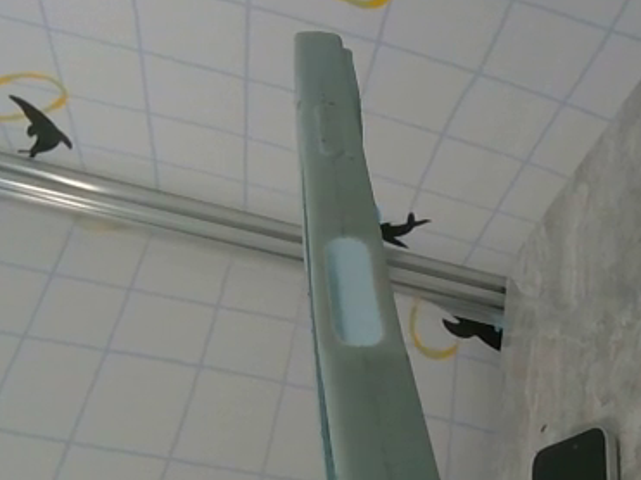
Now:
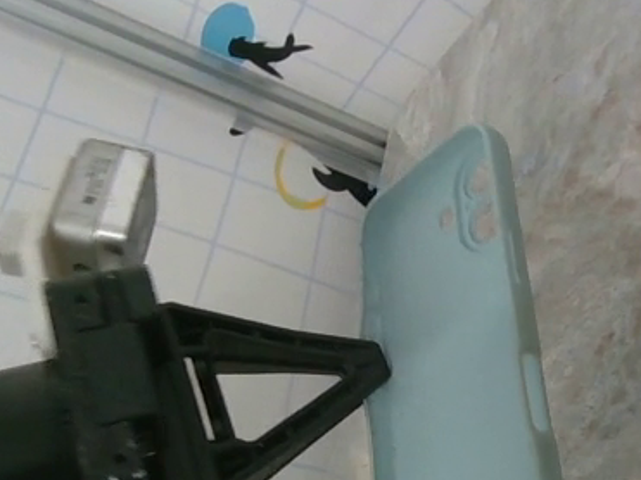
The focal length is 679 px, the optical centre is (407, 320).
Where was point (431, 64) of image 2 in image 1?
[536, 219]
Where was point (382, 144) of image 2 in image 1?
[502, 290]
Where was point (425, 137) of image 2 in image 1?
[538, 287]
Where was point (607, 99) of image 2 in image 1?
out of view
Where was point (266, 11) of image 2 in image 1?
[388, 198]
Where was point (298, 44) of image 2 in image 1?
[418, 219]
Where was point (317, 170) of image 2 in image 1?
[446, 321]
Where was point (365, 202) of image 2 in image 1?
[493, 346]
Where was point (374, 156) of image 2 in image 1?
[496, 301]
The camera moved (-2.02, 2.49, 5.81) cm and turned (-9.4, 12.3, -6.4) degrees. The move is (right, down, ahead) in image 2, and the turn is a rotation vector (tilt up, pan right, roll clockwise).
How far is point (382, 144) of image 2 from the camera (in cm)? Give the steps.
In image 1: (502, 290)
Lens distortion: small
Without the rotation = (502, 290) rotated by (9.4, -12.3, 6.4) degrees = (365, 180)
Shift in y = 180 − 144 = 36 px
Pixels from centre = 180 − 320 = -140 px
Depth = (focal length × move down − pixels from centre × move ahead) / shift = (679 × 2.49 − (-140) × 5.81) / 36 = (1690.71 − (-813.4)) / 36 = 2504.11 / 36 = 69.6 cm
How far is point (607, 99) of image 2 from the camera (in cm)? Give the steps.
In image 1: out of view, so can't triangulate
Depth ≈ 32.3 cm
